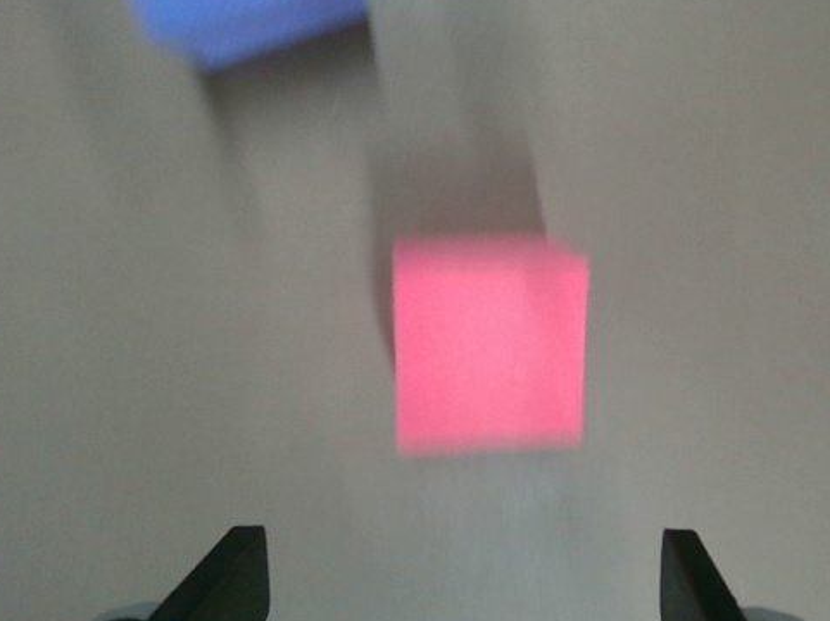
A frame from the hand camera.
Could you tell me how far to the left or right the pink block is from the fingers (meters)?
right: 0.006

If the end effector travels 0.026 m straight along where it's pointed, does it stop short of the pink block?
yes

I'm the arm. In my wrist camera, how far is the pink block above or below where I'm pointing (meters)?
up: 0.060

